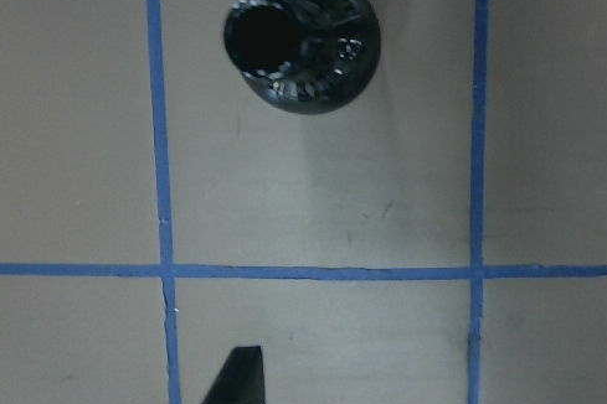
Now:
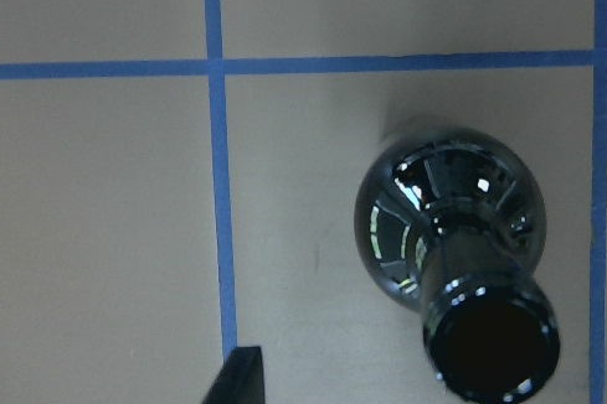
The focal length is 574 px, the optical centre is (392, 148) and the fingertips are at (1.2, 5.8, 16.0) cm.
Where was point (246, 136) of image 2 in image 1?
[177, 15]
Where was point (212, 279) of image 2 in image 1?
[148, 138]
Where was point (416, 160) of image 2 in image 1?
out of view
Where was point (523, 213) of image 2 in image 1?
[357, 36]
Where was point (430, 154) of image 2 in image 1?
out of view
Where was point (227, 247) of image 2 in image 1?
[161, 110]
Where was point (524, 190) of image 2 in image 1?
[366, 25]
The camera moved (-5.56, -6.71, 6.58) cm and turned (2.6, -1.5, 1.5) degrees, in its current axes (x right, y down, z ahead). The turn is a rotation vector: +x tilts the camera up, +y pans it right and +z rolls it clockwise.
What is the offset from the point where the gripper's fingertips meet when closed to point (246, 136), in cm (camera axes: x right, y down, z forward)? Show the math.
Same point in image 1: (177, 15)
Lens distortion: small
Corrected for the turn = (177, 15) rotated by (-2.6, 1.5, -1.5) degrees = (193, 49)
Parallax in y = 49 - 136 = -87 px
Pixels from centre = 49 - 148 = -99 px
Depth = (focal length * move down - pixels from centre * move ahead) / parallax = (574 * (-6.71) - (-99) * 6.58) / (-87) = (-3851.54 - (-651.42)) / (-87) = -3200.12 / (-87) = 36.8 cm
Right of the camera = (x - centre x) * depth / focal length = (246 - 392) * 36.8 / 574 = -9.4 cm
Down from the camera = (y - centre y) * depth / focal length = (136 - 148) * 36.8 / 574 = -0.8 cm
Offset = (right, down, depth) - fingertips = (-9.4, -0.8, 36.8) - (1.2, 5.8, 16.0) = (-10.6, -6.6, 20.8) cm
Would the fingertips close on that exact spot? no
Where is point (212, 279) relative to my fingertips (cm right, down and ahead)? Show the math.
Same point in image 1: (148, 138)
Lens distortion: small
Corrected for the turn = (148, 138) rotated by (-2.6, 1.5, -1.5) degrees = (166, 170)
Parallax in y = 170 - 279 = -109 px
Pixels from centre = 170 - 148 = 22 px
Depth = (focal length * move down - pixels from centre * move ahead) / parallax = (574 * (-6.71) - 22 * 6.58) / (-109) = (-3851.54 - 144.76) / (-109) = -3996.3 / (-109) = 36.7 cm
Right of the camera = (x - centre x) * depth / focal length = (212 - 392) * 36.7 / 574 = -11.5 cm
Down from the camera = (y - centre y) * depth / focal length = (279 - 148) * 36.7 / 574 = 8.4 cm
Offset = (right, down, depth) - fingertips = (-11.5, 8.4, 36.7) - (1.2, 5.8, 16.0) = (-12.7, 2.6, 20.7) cm
Would the fingertips close on that exact spot? no
